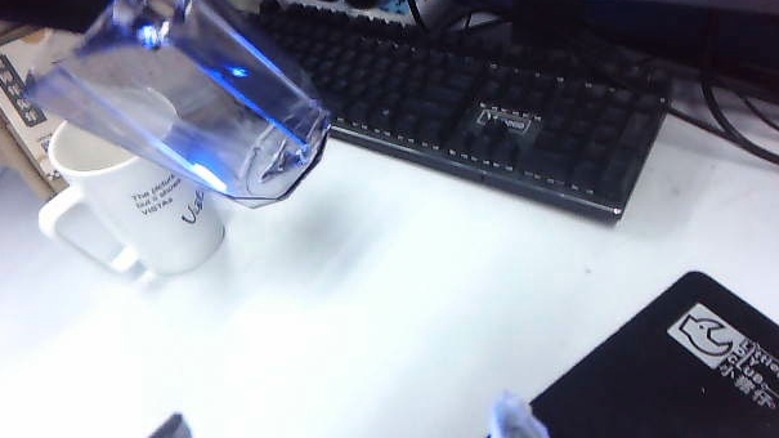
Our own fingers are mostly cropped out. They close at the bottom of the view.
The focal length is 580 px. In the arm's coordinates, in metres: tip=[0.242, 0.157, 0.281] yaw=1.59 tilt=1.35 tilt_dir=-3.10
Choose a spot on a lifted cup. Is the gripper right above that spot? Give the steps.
Lifted cup: at (197, 94)
Where the gripper would land: below the picture
Offset right in the picture: about -0.067 m
Offset up in the picture: about 0.128 m
Picture right, in the arm's axes = (cos(yaw), sin(yaw)) = (cos(1.59), sin(1.59)) = (-0.019, 1.000)
Picture up, in the arm's axes = (-sin(yaw), cos(yaw)) = (-1.000, -0.019)
Move = offset right * picture right + offset up * picture up = -0.067 * (-0.019, 1.000) + 0.128 * (-1.000, -0.019) = (-0.127, -0.069) m
Goal = tip + move = (0.242, 0.157) + (-0.127, -0.069) = (0.115, 0.088) m
Length of the move = sqrt((-0.127)^2 + (-0.069)^2) = 0.145 m
Lined up (within 0.02 m)? 0.145 >= 0.02, so no
